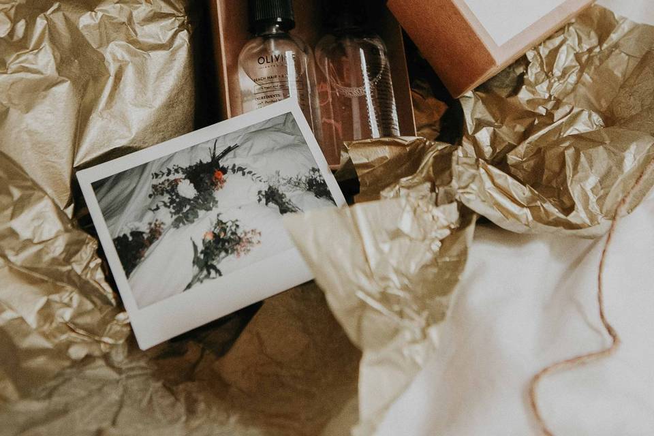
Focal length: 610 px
is the polaroid photo over 6 cm wide Answer: yes
depth from camera for the polaroid photo
(Unit: cm) Answer: around 28.2 cm
